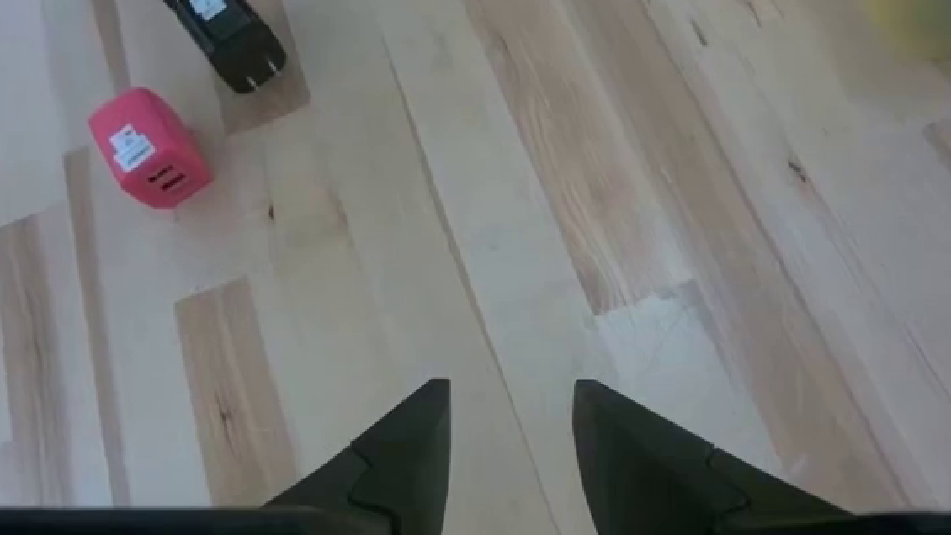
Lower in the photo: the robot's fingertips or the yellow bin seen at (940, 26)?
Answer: In the photo, the robot's fingertips appear lower than the yellow bin seen at (940, 26).
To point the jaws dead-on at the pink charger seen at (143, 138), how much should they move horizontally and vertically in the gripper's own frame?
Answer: The gripper should go 15.2 centimeters left and 4.0 centimeters up.
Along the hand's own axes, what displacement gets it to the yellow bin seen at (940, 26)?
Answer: In the end effector's own frame, reaching the yellow bin seen at (940, 26) takes a move of 18.8 centimeters right, 8.5 centimeters up and 15.8 centimeters forward.
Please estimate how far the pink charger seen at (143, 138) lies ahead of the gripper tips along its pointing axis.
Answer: It's 15.4 centimeters.
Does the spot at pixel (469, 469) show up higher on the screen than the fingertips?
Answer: No.
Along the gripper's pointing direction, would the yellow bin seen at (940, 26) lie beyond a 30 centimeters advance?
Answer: no
